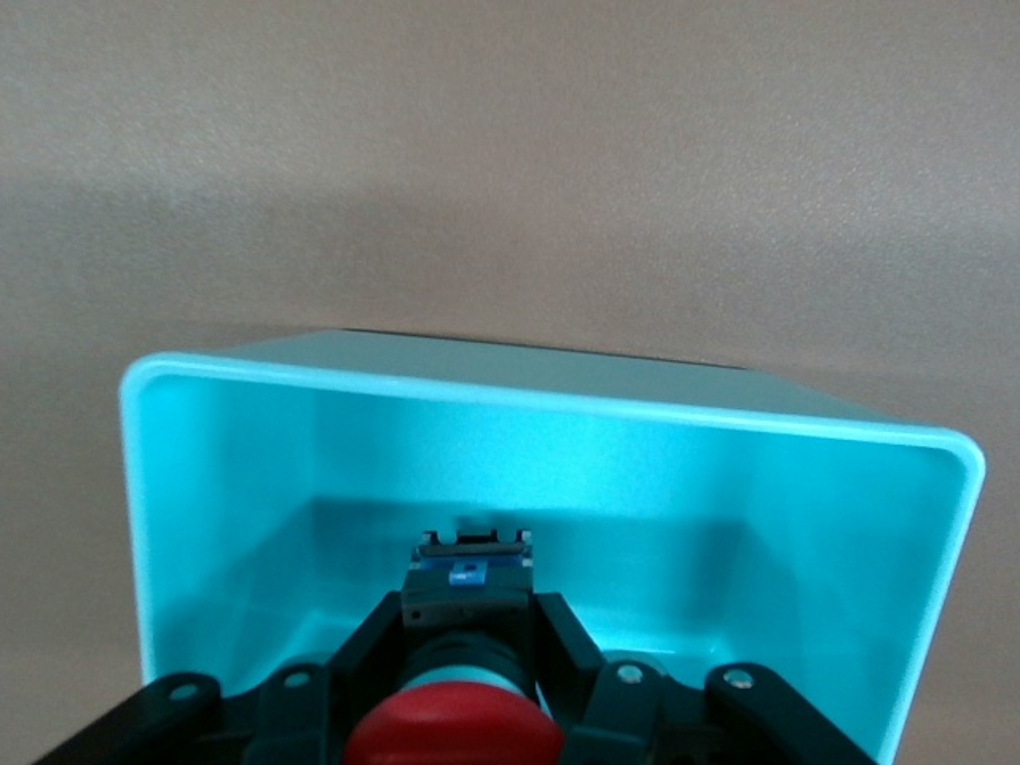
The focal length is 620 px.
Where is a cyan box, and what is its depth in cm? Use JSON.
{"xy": [544, 399], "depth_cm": 10.1}
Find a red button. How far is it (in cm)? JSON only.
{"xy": [456, 729], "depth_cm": 10.2}
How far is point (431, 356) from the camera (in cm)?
12.9
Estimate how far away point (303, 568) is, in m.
0.179
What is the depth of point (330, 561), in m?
0.185
